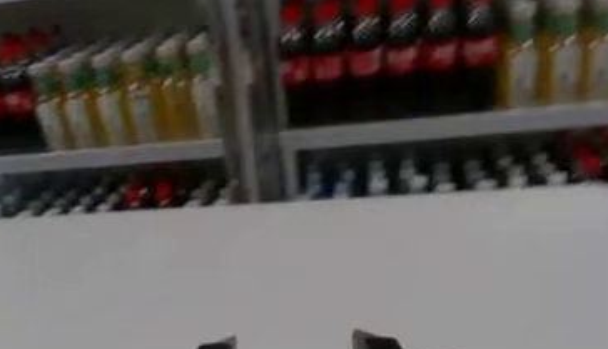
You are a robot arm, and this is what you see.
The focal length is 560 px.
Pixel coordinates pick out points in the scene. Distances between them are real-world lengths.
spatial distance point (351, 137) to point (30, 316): 770 mm
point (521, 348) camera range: 364 mm
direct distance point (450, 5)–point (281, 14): 319 mm
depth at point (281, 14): 1113 mm
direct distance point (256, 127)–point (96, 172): 612 mm
